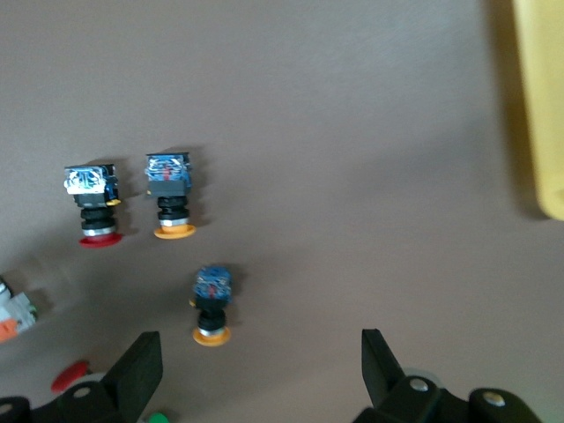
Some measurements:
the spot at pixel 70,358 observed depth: 387 millimetres.
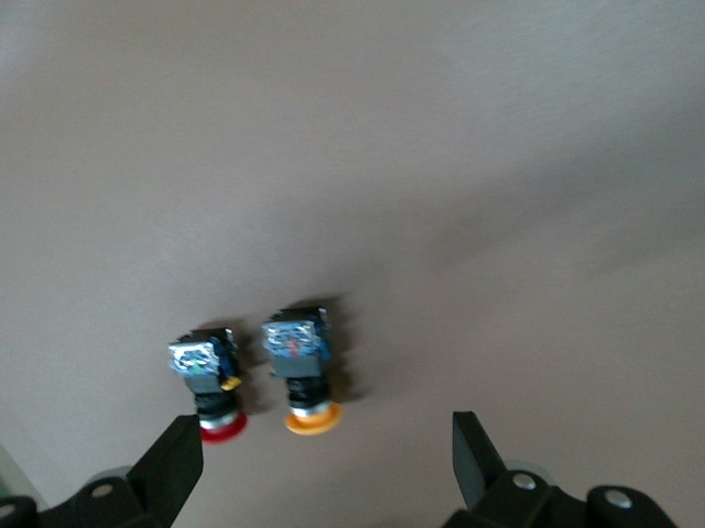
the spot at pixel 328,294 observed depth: 289 millimetres.
